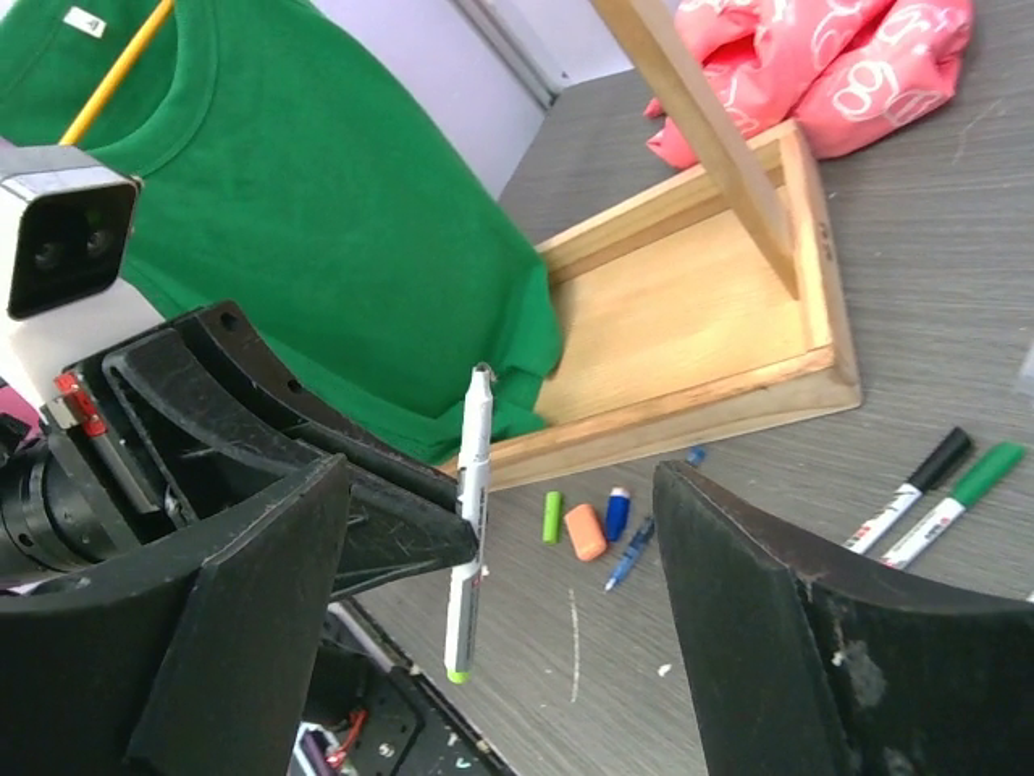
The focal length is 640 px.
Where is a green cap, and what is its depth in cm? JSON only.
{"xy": [1004, 456], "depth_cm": 32.8}
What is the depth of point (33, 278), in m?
0.183
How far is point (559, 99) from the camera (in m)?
0.878
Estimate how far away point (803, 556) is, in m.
0.086
